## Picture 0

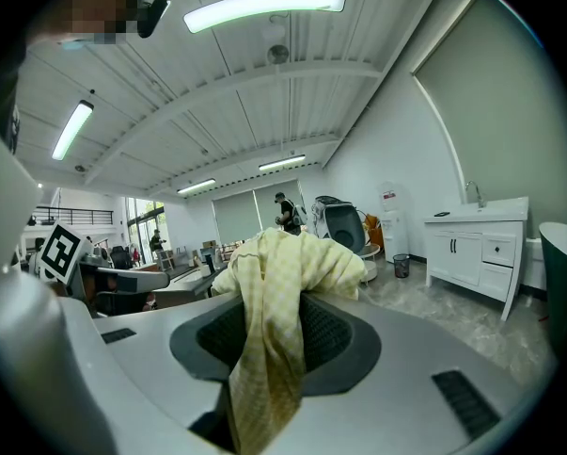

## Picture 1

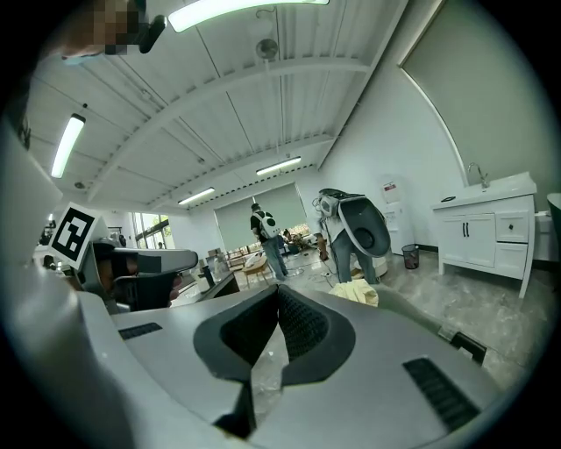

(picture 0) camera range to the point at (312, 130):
2.66 m
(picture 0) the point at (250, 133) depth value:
2.35 m
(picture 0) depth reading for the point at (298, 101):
1.78 m
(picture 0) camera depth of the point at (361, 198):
2.94 m
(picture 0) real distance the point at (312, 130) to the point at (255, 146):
1.30 m
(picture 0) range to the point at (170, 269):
3.86 m
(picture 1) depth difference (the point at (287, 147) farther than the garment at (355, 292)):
2.47 m
